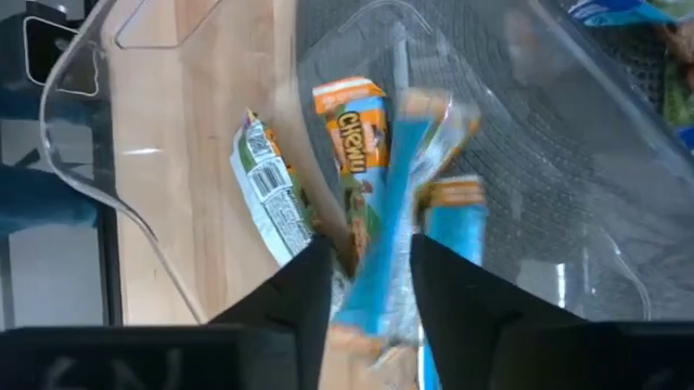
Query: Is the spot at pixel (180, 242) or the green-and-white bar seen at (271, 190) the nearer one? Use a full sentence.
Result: Out of the spot at pixel (180, 242) and the green-and-white bar seen at (271, 190), closest to the camera is the green-and-white bar seen at (271, 190).
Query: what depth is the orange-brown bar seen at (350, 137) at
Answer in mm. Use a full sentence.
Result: Relative to the camera, the orange-brown bar seen at (350, 137) sits at a depth of 190 mm.
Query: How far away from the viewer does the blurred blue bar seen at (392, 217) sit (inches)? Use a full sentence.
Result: The blurred blue bar seen at (392, 217) appears at a camera distance of 6.9 in.
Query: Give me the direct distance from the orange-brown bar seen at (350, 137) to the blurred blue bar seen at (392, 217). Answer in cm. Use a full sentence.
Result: Measured in 3D, the distance from the orange-brown bar seen at (350, 137) to the blurred blue bar seen at (392, 217) is 4.9 cm.
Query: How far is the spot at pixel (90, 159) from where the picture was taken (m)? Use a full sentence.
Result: Looking through the camera, the spot at pixel (90, 159) is about 0.275 m away.
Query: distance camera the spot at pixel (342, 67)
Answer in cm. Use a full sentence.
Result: From where the picture was taken, the spot at pixel (342, 67) is about 21.1 cm away.
